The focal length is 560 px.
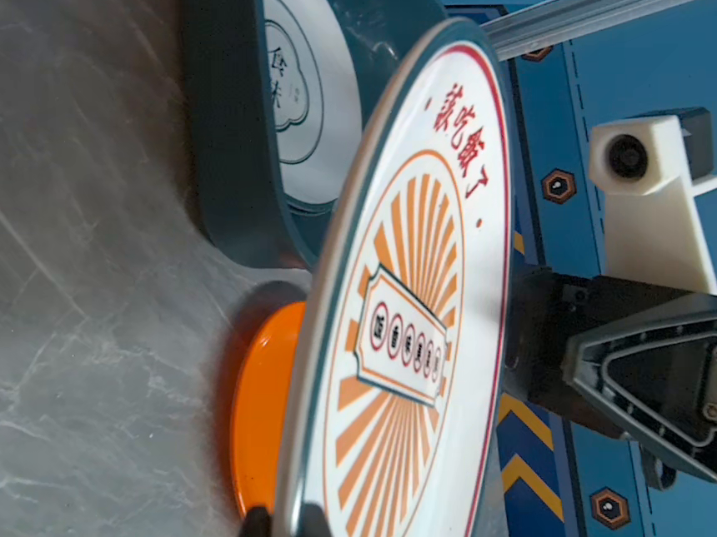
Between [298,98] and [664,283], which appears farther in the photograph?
[298,98]

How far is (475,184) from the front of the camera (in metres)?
0.188

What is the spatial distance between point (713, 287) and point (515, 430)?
1.972ft

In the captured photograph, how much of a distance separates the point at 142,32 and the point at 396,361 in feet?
0.778

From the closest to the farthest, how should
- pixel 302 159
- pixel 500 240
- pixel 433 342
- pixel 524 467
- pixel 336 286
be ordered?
1. pixel 336 286
2. pixel 433 342
3. pixel 500 240
4. pixel 302 159
5. pixel 524 467

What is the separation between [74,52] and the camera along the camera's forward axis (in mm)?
249

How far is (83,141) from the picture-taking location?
0.250m

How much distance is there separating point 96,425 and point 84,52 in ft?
0.547

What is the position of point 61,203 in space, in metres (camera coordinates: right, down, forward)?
(-0.136, -0.028, 0.238)

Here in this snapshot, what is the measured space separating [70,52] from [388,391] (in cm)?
21.5

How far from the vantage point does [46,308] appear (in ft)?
0.747

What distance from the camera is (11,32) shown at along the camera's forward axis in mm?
221

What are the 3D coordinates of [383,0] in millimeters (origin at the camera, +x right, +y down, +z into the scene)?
(19, -228, 495)

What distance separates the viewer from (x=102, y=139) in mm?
260

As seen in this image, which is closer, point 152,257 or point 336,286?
point 336,286

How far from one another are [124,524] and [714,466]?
0.808 ft

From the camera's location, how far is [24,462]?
0.706ft

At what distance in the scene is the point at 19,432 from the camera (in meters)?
0.214

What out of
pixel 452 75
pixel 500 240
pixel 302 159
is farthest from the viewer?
pixel 302 159

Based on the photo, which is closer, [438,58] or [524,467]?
[438,58]

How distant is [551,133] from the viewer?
82.4cm

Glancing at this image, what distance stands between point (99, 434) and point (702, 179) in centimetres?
29.8

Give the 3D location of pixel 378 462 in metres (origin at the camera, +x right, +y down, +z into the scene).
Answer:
(0.004, 0.045, 0.149)
